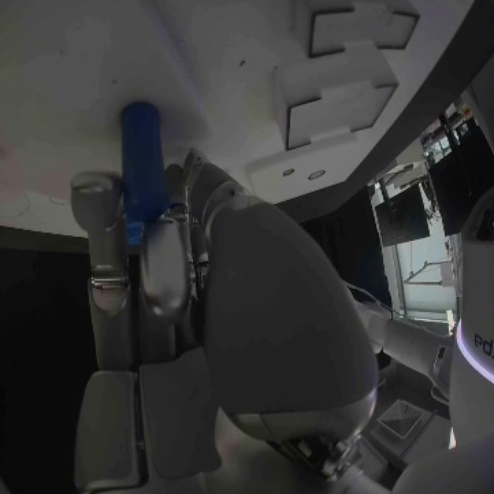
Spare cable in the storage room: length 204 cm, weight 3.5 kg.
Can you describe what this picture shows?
A grey robotic hand is at a blue cylindrical object by a pale surface with white box-like shapes, with part of a white robot at the right.
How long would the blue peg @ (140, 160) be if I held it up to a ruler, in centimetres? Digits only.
4.0
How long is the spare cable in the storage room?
204 cm
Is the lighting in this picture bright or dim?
Fairly dim
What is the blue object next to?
The robot hand's fingers
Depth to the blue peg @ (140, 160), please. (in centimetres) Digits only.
5.9
